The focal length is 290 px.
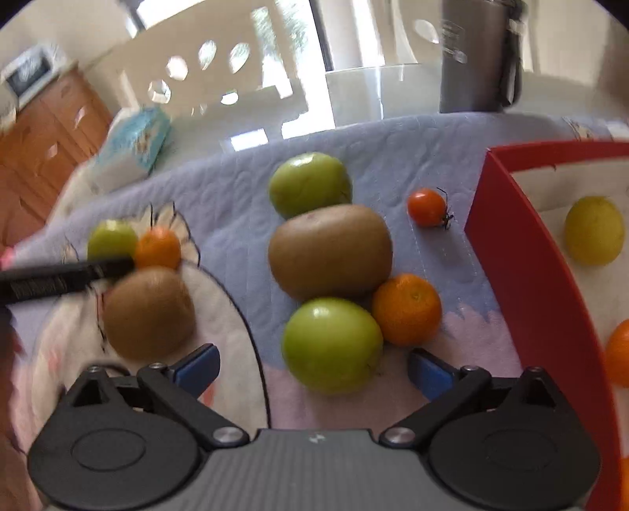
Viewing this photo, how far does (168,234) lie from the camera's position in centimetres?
19.6

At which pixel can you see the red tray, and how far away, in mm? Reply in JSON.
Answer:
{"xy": [523, 251], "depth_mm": 110}

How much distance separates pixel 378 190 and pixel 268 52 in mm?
425

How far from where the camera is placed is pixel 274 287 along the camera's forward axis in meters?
0.182

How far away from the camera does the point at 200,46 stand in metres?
0.383

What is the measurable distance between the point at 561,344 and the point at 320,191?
152 millimetres

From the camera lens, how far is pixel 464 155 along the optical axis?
19.3cm

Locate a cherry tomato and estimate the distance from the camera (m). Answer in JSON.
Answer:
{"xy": [426, 206], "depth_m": 0.167}

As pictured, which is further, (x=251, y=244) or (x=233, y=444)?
(x=251, y=244)

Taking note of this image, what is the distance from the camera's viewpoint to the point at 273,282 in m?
0.184

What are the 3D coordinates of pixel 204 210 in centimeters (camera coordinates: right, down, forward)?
(-9.2, -5.6, 22.5)

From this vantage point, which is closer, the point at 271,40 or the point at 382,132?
the point at 382,132

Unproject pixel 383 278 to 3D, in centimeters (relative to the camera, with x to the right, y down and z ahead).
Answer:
(3.5, 0.0, 14.6)

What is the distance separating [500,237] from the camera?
5.03 inches

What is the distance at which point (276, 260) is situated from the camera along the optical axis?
0.150 metres

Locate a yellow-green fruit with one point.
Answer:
(593, 230)

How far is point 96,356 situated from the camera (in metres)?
0.185

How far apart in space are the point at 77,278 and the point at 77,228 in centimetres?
20.8

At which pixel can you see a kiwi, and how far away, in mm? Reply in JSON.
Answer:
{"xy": [330, 251], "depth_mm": 139}

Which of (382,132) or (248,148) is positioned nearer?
(382,132)

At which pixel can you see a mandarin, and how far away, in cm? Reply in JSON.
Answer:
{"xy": [407, 309], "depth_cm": 13.4}
